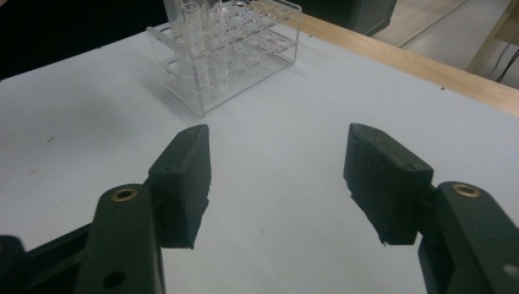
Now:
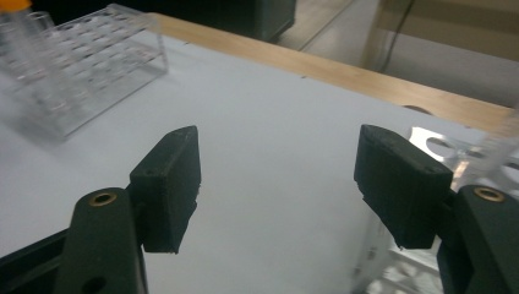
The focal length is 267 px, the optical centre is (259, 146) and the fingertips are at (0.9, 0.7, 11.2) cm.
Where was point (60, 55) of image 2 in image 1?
[217, 36]
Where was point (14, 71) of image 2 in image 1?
[181, 46]
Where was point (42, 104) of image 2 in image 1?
[195, 80]
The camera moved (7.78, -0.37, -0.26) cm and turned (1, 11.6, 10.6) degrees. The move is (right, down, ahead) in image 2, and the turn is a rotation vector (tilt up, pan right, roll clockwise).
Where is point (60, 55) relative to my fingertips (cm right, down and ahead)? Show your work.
Same point in image 1: (217, 36)
Lens distortion: small
Without the rotation = (217, 36) rotated by (-1, -11.6, -10.6) degrees = (139, 50)
Parallax in x = 139 - 60 = 79 px
Pixels from centre = 139 - 259 = -120 px
Depth = (focal length * move right - pixels from centre * move ahead) / parallax = (267 * 7.78 - (-120) * (-0.26)) / 79 = (2077.26 - 31.2) / 79 = 2046.06 / 79 = 25.9 cm
Right of the camera: about -19.5 cm
Down from the camera: about -8.9 cm
Offset = (right, down, depth) - fingertips = (-19.5, -8.9, 25.9) - (0.9, 0.7, 11.2) = (-20.4, -9.6, 14.7) cm
Between the fingers? no
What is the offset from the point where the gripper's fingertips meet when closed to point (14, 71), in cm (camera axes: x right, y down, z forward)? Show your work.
Same point in image 1: (181, 46)
Lens distortion: small
Without the rotation = (181, 46) rotated by (-1, -11.6, -10.6) degrees = (100, 65)
Parallax in x = 100 - 14 = 86 px
Pixels from centre = 100 - 259 = -159 px
Depth = (focal length * move right - pixels from centre * move ahead) / parallax = (267 * 7.78 - (-159) * (-0.26)) / 86 = (2077.26 - 41.34) / 86 = 2035.92 / 86 = 23.7 cm
Right of the camera: about -22.0 cm
Down from the camera: about -6.7 cm
Offset = (right, down, depth) - fingertips = (-22.0, -6.7, 23.7) - (0.9, 0.7, 11.2) = (-22.9, -7.4, 12.5) cm
Between the fingers? no
